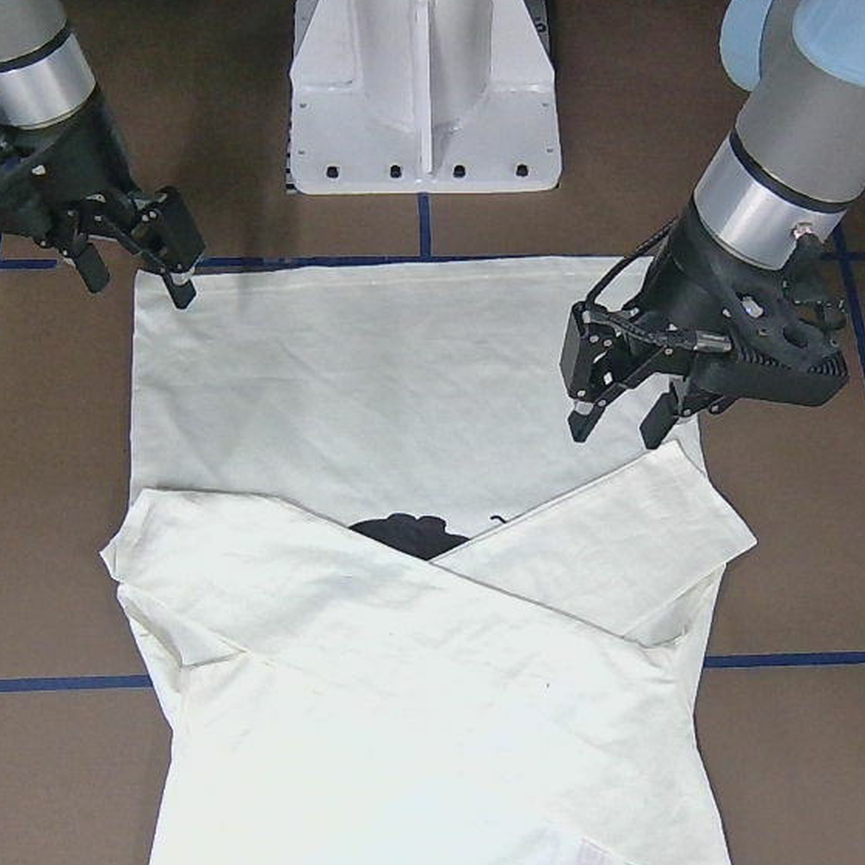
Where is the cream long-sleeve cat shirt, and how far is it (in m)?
(420, 705), 0.816 m
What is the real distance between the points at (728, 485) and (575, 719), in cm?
24.7
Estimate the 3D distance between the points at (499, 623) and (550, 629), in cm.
4.1
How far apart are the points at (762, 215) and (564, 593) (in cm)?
39.4
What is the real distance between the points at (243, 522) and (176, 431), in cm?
10.9
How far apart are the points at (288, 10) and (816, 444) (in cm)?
71.2
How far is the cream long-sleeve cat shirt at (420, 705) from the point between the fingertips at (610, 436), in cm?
25.6
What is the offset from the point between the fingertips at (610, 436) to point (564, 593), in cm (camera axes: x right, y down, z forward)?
-2.4, 11.5, 13.8
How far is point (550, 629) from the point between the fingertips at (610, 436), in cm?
18.6
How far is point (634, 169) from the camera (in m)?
1.062
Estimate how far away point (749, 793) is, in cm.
80.8
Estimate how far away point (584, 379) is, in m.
0.657
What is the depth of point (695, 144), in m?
1.072
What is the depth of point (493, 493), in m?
0.894
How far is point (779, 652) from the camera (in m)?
0.852
